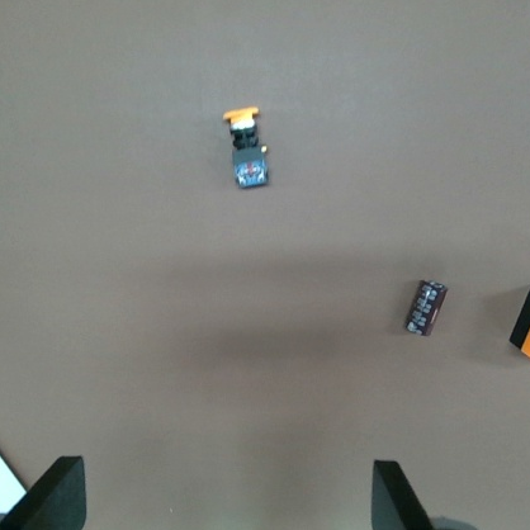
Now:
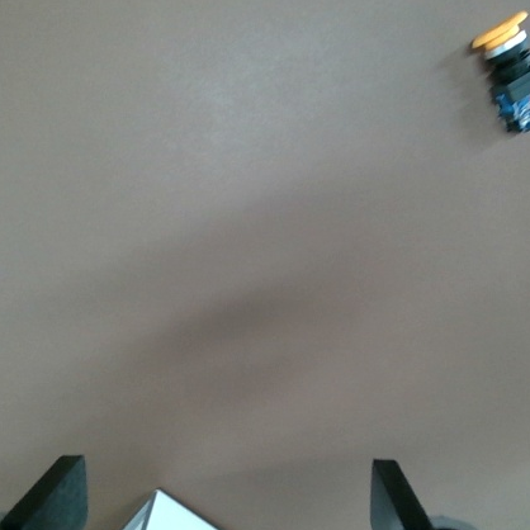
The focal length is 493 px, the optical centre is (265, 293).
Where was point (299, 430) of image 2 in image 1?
[38, 340]
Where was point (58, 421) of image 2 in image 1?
out of view
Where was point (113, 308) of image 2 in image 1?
out of view
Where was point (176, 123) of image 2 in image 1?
[12, 87]
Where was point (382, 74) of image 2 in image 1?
[163, 110]
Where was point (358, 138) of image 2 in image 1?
[134, 148]
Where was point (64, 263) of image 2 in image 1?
out of view
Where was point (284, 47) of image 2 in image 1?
[101, 66]
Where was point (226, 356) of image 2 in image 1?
[0, 265]
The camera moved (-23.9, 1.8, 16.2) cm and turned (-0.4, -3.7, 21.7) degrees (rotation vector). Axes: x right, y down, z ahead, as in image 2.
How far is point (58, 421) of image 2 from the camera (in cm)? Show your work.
Same point in image 1: out of view, so can't triangulate
Depth by eye ≈ 46.3 cm
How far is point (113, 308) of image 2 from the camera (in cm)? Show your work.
Same point in image 1: out of view, so can't triangulate
Depth by eye ≈ 43.5 cm
